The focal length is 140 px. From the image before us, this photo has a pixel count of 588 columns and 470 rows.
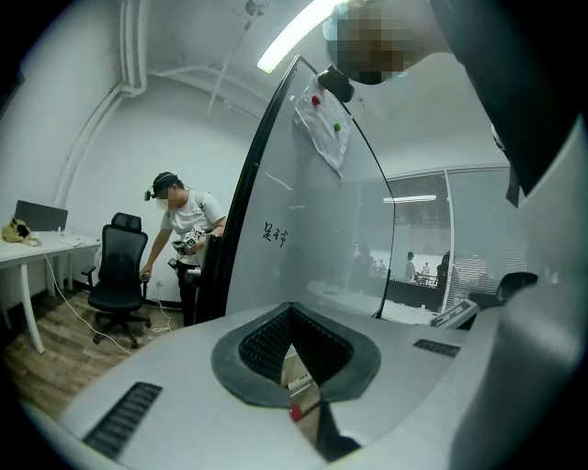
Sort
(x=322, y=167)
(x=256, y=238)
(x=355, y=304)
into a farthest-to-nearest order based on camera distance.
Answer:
(x=355, y=304) > (x=322, y=167) > (x=256, y=238)

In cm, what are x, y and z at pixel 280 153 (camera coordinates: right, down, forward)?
(-2.1, -13.8, 21.4)

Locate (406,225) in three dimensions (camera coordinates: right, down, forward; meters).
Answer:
(1.388, -0.122, 1.426)

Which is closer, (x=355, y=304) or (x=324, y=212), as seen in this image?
(x=324, y=212)

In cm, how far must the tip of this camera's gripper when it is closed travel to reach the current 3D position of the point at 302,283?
16.5

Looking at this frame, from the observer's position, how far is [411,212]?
55.24 inches

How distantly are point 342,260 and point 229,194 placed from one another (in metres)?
2.06

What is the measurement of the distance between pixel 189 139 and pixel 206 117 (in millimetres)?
497

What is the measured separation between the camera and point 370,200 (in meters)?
0.54

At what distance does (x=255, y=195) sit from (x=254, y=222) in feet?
0.12

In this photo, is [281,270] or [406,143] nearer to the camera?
[281,270]

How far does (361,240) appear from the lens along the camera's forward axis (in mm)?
476

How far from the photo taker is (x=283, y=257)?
23.1 centimetres

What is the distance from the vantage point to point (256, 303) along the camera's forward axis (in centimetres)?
19.9

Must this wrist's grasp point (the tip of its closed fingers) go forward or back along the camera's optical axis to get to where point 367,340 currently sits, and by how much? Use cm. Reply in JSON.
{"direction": "back", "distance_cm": 5.9}

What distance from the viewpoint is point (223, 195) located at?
1908 millimetres

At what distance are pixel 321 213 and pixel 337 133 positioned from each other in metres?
0.26

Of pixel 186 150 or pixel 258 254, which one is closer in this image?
pixel 258 254

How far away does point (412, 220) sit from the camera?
4.533ft

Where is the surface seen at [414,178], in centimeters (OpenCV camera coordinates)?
(158.4, -74.2, 139.4)

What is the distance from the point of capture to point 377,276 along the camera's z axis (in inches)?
27.52

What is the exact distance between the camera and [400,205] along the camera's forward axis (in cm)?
151.4

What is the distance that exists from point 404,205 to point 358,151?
61.15 inches

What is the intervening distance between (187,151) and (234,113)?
1.12 m

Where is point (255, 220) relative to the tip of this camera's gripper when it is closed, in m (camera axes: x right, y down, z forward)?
(-0.061, -0.074, 0.082)

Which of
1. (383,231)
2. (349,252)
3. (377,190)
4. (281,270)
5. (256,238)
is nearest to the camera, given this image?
(256,238)

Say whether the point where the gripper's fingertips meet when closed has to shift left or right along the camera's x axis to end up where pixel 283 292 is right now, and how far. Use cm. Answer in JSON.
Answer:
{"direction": "left", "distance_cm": 2.6}
